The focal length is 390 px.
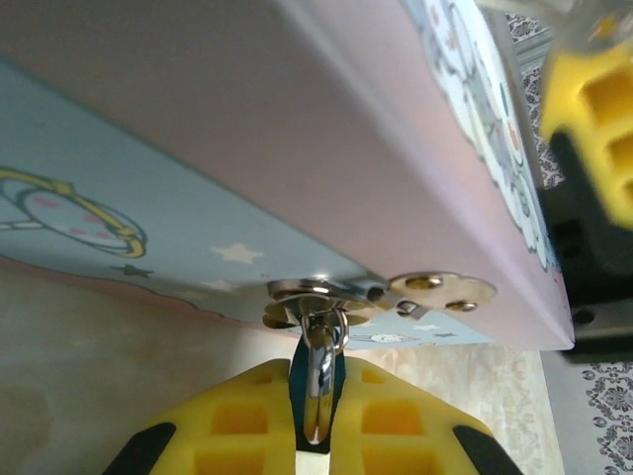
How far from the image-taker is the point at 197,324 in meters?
0.099

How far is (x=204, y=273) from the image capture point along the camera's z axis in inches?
2.45

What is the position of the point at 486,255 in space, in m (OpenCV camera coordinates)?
(0.021, 0.002, 0.047)

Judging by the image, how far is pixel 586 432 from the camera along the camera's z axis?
0.518 metres

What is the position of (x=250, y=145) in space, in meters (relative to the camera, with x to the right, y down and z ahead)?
(-0.005, -0.008, 0.034)

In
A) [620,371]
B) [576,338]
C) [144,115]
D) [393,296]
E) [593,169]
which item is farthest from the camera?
[620,371]

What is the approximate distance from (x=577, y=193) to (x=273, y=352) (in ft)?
0.299

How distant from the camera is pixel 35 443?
0.067m

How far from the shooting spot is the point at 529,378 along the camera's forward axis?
41.6cm

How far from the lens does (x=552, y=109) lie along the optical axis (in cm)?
8.7

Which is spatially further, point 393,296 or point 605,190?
point 605,190

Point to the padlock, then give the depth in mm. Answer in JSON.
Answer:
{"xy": [318, 345], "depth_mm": 68}

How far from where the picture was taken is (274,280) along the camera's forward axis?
0.203 ft

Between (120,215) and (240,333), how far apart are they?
0.234ft

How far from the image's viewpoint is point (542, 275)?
0.078 metres

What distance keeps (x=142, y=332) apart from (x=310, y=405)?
0.137ft

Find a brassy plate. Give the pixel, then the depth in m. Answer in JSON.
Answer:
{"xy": [441, 289], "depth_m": 0.057}

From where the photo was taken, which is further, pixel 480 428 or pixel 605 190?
pixel 605 190

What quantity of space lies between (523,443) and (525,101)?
1.755 feet

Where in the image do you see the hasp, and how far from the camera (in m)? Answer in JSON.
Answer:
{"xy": [316, 290], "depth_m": 0.060}
